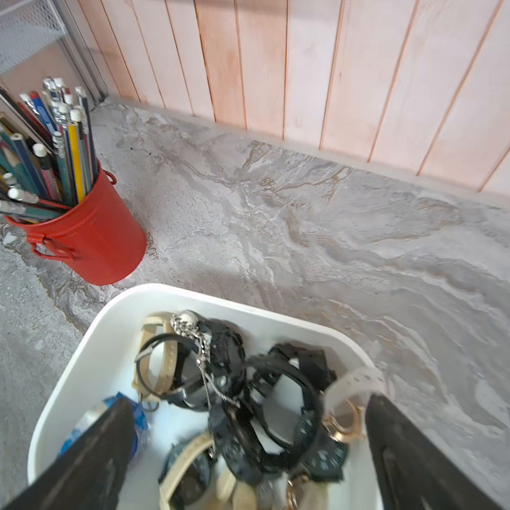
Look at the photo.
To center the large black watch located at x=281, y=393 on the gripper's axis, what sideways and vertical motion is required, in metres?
0.024 metres right, then 0.135 metres down
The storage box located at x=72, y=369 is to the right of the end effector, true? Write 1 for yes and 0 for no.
0
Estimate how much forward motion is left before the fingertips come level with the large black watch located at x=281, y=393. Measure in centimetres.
11.5 centimetres
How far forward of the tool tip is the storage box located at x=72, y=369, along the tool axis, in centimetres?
11.0 centimetres
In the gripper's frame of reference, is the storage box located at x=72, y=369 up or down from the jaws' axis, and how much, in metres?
0.102 metres down
